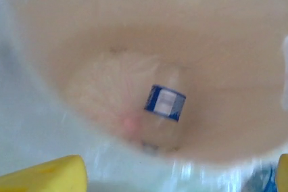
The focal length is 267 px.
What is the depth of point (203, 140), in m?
0.36
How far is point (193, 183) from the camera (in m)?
0.15
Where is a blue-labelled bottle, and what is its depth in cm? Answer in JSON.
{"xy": [165, 103], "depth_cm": 42.5}
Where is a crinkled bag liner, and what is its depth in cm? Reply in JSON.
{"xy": [183, 169], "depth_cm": 14.1}
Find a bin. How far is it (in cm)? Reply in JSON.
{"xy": [231, 10], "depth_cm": 34.0}
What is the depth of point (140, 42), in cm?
45.5
